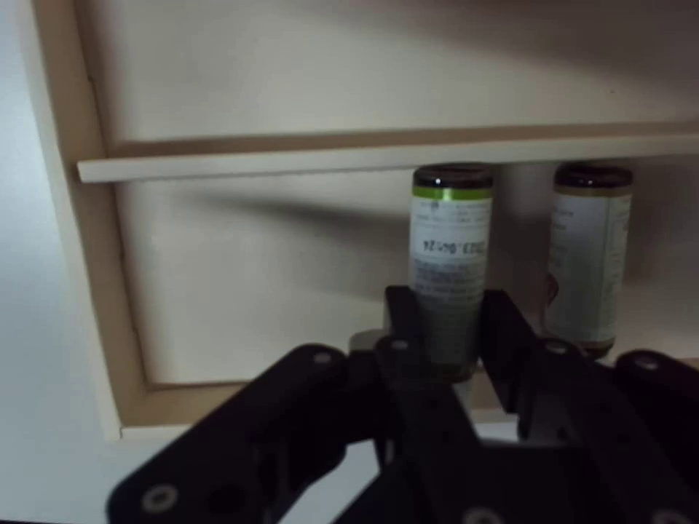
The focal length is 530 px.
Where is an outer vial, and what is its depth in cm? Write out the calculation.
Position in the image: (451, 193)
Edges: (409, 267), (484, 274)
Size in pixels = √((484 - 409)² + (274 - 267)²) = 75 px
True size ≈ 2.1 cm
Distance = focal length · true size / size in pixels = 530 · 2.1 / 75 = 14.8 cm
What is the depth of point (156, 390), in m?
0.203
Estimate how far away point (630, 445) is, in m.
0.087
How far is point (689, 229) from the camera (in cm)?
19.3
